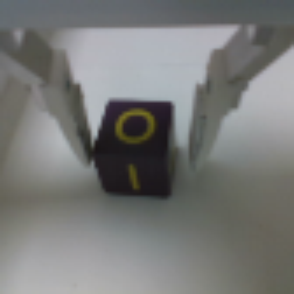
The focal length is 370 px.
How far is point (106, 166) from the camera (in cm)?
19.2
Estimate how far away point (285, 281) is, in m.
0.156
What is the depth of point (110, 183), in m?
0.196
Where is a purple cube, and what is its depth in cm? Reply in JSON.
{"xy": [134, 152], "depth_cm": 18.2}
